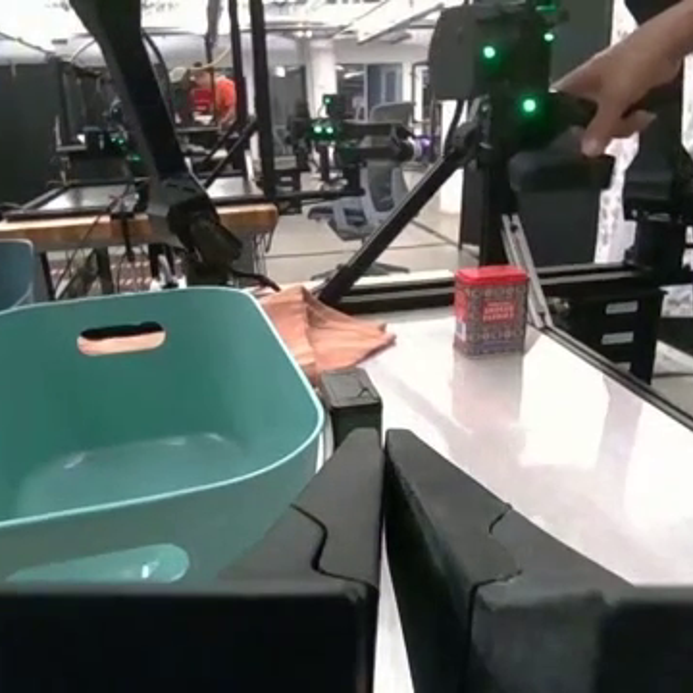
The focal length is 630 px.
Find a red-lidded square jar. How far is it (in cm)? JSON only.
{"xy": [489, 287], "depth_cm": 60.9}
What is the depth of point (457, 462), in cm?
44.1
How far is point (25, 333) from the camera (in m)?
0.429
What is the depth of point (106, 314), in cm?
44.6
